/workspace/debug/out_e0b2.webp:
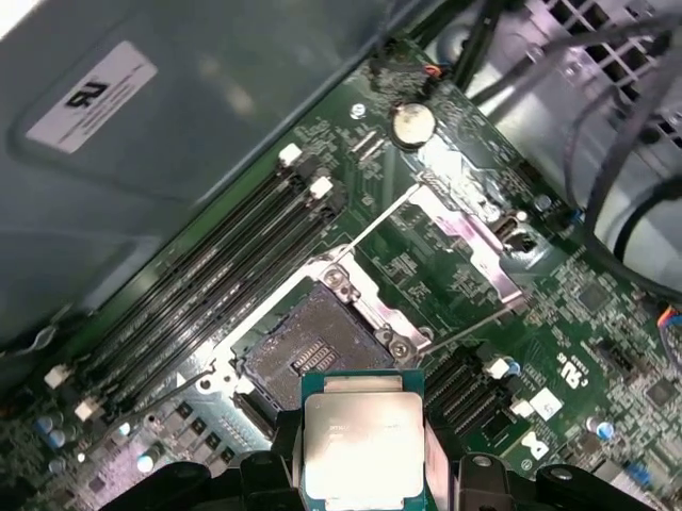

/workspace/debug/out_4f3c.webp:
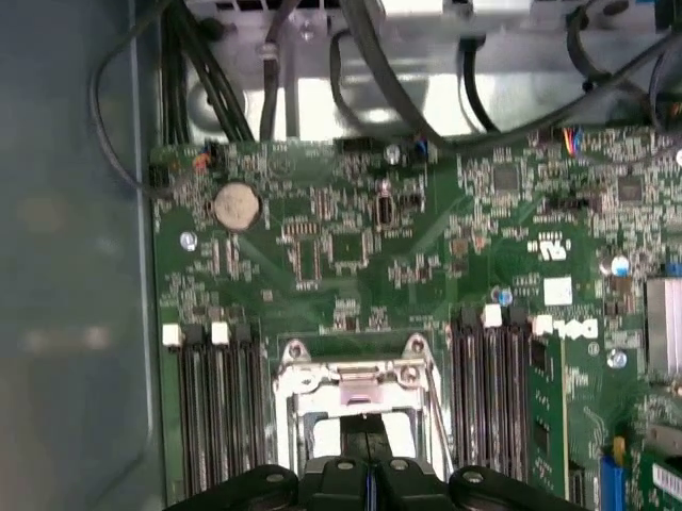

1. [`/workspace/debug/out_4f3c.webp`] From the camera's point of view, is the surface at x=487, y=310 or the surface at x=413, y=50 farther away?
the surface at x=413, y=50
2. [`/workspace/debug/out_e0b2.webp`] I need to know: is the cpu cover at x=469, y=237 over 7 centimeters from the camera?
yes
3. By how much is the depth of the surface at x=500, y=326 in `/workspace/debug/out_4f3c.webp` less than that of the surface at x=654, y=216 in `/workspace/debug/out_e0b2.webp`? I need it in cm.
3.4 centimeters
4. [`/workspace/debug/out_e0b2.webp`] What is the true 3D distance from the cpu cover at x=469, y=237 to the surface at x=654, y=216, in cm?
13.1 centimeters
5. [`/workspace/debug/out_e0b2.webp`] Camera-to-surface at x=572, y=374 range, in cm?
20.7 centimeters
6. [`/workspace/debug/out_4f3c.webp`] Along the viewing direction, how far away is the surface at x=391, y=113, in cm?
20.4 centimeters
